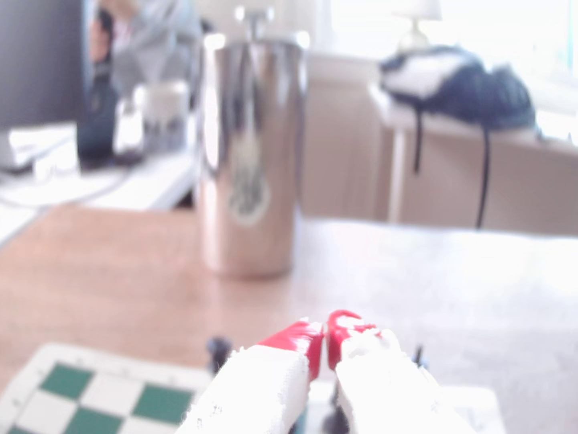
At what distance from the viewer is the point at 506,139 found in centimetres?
117.2

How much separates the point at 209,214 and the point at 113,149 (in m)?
0.451

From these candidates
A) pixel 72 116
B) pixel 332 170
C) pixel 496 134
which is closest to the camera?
pixel 72 116

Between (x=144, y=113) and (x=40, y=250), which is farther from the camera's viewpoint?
(x=144, y=113)

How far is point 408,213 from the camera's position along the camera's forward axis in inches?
70.62

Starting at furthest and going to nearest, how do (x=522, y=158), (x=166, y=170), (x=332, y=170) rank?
(x=332, y=170)
(x=522, y=158)
(x=166, y=170)

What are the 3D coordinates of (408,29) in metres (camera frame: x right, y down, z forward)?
(0.390, -0.613, 1.463)

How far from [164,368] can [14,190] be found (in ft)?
1.732

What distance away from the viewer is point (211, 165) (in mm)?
383

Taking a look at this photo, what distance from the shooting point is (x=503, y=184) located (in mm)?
1682

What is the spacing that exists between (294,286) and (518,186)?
155.9 centimetres

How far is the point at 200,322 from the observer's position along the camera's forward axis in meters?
0.332

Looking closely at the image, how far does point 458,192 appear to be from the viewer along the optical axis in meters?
1.724

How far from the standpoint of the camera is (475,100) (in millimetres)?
1149

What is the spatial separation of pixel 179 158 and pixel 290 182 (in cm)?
46.9

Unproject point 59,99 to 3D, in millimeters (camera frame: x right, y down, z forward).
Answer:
(-321, -168, 611)

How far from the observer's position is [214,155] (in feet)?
1.241

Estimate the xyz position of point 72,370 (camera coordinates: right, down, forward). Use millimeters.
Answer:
(-137, 97, 273)

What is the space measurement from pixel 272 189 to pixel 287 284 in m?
0.075

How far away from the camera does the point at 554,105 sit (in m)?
1.570

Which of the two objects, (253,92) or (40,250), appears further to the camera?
(40,250)

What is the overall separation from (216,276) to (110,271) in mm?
88

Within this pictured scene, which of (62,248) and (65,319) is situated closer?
(65,319)
